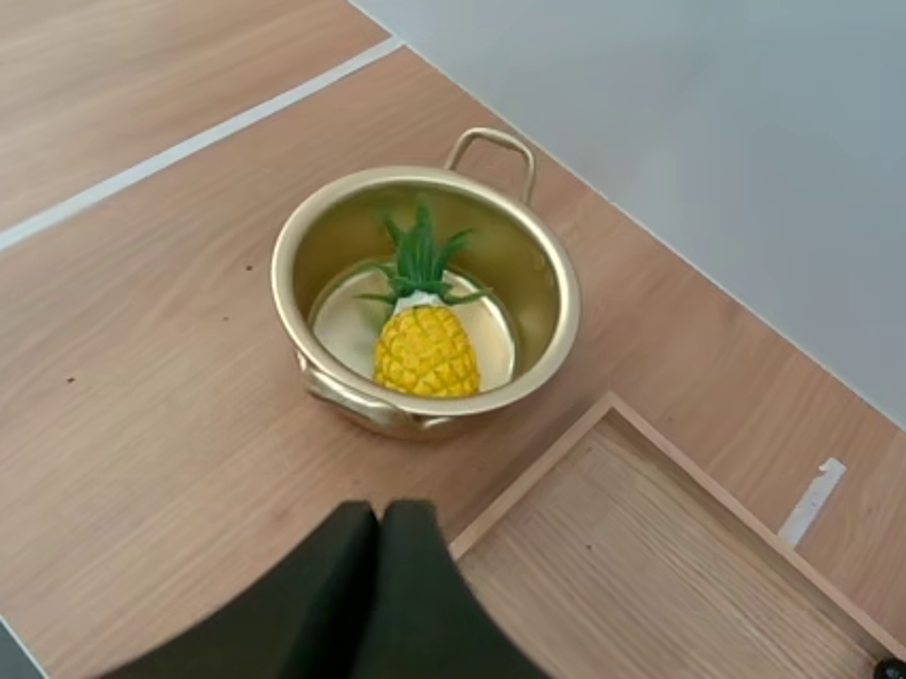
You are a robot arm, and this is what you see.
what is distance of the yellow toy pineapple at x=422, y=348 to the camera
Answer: I'd say 426 millimetres.
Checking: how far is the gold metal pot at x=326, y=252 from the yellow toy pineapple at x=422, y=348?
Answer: It's about 93 millimetres.
